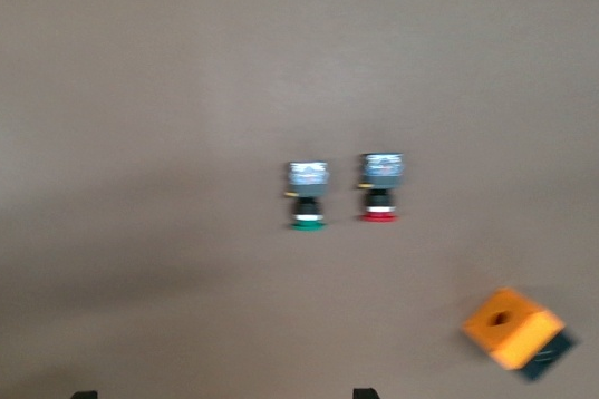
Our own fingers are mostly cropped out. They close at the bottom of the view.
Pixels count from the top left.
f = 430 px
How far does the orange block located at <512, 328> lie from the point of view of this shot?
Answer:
487 millimetres
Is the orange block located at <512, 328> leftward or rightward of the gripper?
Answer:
Right
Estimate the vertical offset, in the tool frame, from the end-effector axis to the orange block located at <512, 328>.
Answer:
Down: 77 millimetres
